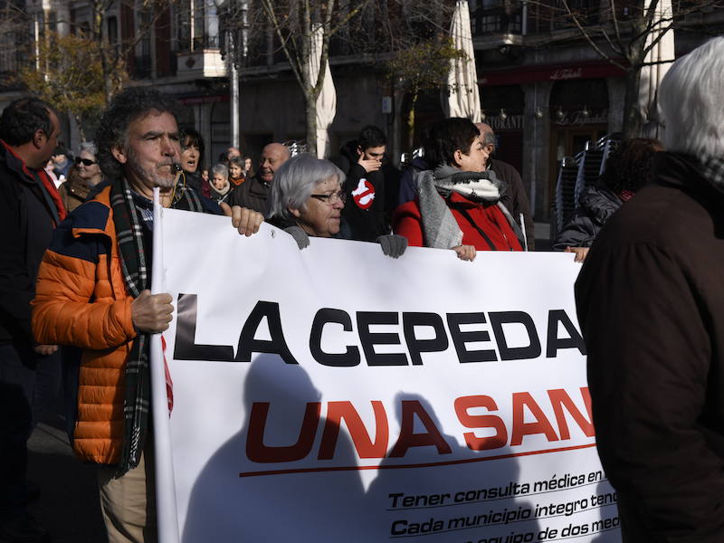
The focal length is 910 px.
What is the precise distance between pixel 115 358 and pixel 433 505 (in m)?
1.14

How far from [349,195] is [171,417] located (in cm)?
307

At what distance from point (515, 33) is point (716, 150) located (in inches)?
864

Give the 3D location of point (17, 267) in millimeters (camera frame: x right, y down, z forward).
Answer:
(-1548, -18, 4128)

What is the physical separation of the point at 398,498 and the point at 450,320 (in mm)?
734

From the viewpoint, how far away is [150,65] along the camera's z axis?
3599cm

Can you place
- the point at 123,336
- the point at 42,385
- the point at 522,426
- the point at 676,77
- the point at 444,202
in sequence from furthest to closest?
the point at 42,385, the point at 444,202, the point at 522,426, the point at 123,336, the point at 676,77

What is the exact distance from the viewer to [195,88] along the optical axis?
3355 cm

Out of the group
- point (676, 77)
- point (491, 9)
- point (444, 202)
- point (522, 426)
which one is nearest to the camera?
point (676, 77)

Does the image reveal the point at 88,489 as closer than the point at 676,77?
No

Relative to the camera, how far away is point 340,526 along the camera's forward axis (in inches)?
115

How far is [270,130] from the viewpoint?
30.3 meters

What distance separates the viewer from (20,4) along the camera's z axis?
40.3 m

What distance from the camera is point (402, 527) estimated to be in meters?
2.98

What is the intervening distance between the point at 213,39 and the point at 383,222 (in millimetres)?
26495

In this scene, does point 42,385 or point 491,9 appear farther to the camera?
point 491,9

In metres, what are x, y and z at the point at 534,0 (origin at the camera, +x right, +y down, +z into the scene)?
(2.47, -3.89, 13.04)

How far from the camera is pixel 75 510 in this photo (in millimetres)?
4556

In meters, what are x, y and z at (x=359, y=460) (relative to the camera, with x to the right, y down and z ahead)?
(-0.01, 0.62, 3.00)

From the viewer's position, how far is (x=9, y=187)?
4133mm

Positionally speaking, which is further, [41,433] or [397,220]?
[41,433]

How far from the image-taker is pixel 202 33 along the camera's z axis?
3179 cm

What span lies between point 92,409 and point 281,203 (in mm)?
1210
